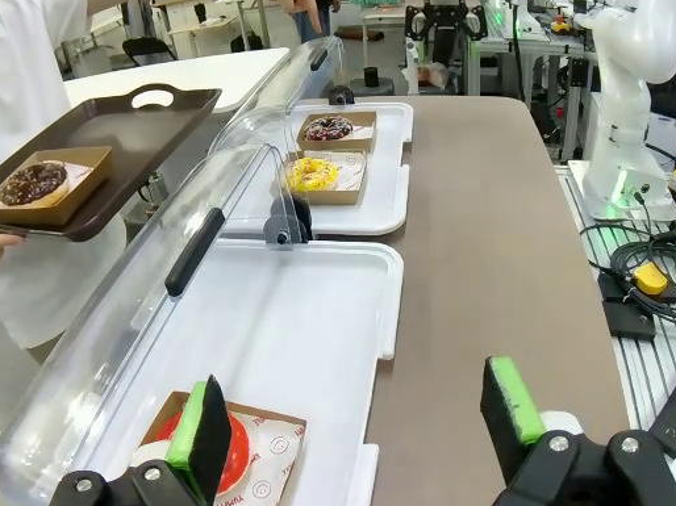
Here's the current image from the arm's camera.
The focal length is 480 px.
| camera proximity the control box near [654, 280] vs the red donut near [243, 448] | red donut |
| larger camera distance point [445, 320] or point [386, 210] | point [386, 210] |
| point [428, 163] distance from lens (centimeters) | 81.0 |
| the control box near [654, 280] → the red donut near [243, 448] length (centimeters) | 68.8 |
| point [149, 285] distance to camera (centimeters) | 35.9 |
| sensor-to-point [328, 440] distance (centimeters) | 41.9 |
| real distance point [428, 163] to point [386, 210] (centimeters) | 17.6 |
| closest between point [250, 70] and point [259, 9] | point [250, 70] |
